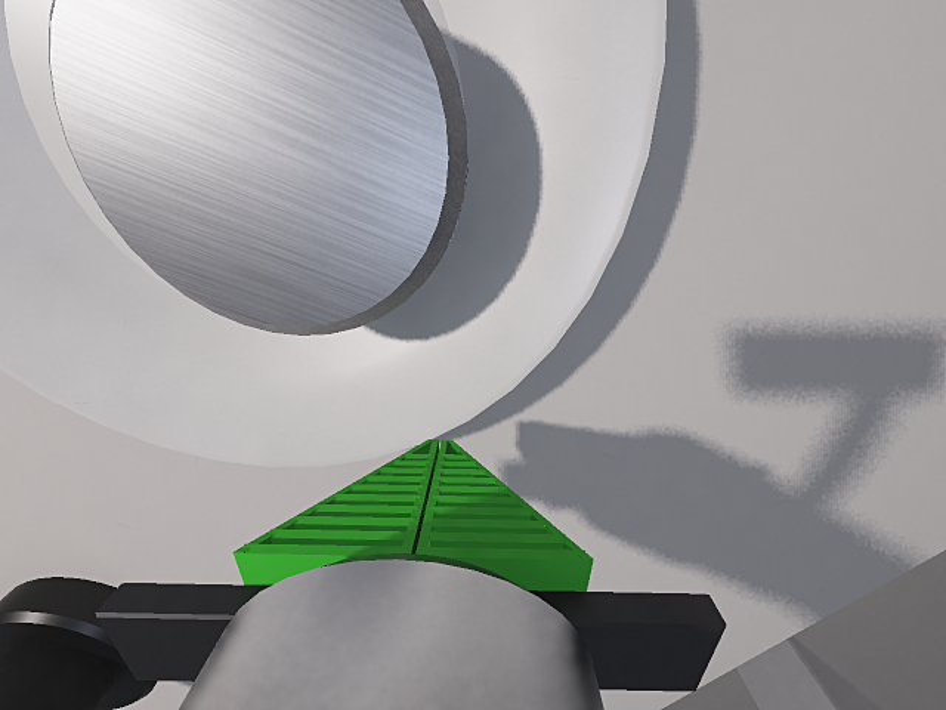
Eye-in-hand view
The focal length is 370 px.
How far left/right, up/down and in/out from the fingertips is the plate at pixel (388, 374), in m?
Left: 0.020m, then up: 0.017m, then forward: 0.022m
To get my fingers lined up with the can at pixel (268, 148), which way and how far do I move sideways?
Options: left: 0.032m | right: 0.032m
left: 0.032m
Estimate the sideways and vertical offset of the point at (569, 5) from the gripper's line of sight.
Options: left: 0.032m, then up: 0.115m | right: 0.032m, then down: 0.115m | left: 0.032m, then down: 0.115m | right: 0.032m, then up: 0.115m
right: 0.032m, then up: 0.115m
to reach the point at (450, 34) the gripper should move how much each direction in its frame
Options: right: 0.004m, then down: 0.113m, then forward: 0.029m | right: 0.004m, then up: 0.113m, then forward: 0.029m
right: 0.004m, then up: 0.113m, then forward: 0.029m
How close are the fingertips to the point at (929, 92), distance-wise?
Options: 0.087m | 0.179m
0.179m
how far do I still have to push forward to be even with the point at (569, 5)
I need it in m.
0.018m
